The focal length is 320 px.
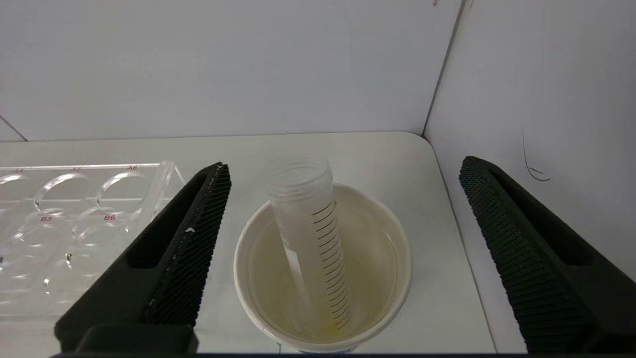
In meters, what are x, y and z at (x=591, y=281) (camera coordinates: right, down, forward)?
(0.062, 0.022, 0.074)

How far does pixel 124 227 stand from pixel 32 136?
0.764 ft

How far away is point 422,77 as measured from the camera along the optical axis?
270 mm

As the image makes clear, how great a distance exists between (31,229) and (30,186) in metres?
0.038

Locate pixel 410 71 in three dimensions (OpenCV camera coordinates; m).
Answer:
(0.074, -0.092, 0.267)

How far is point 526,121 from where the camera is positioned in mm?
159

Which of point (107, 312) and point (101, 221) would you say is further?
point (101, 221)

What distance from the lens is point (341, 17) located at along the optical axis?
0.230m

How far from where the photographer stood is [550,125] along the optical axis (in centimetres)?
14.3

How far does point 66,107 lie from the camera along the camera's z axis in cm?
29.0

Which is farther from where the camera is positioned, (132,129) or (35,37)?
(132,129)

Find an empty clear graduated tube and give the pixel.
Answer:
[310, 234]

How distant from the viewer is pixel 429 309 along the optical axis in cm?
21.4

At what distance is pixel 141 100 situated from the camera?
0.285m

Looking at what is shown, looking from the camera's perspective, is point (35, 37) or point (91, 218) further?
point (35, 37)

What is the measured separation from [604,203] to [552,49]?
70 millimetres

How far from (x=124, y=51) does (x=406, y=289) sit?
0.861 feet

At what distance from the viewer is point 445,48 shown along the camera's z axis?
250 millimetres
